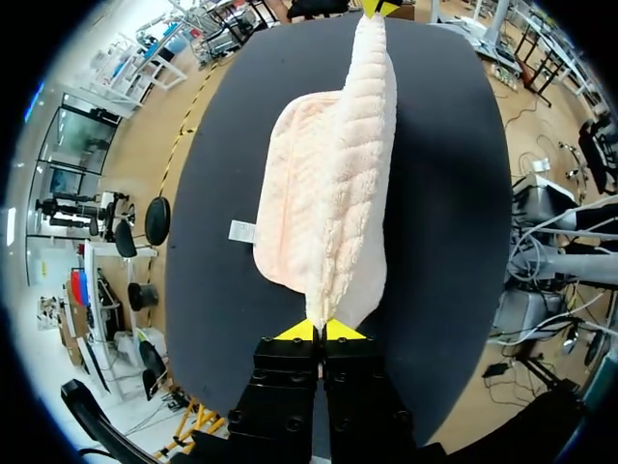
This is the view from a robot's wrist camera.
- the point at column 328, row 325 depth (centimetres): 10
- point-to-point distance the point at column 417, row 295–the small white tag seen at column 242, row 230 (centimetres): 28
- camera proximity the point at column 406, row 165 vs the small white tag seen at column 242, row 230: point at column 406, row 165
- distance from camera to the point at column 417, row 295 (centimetres): 26
- the point at column 277, row 290 camera distance (centimetres): 30
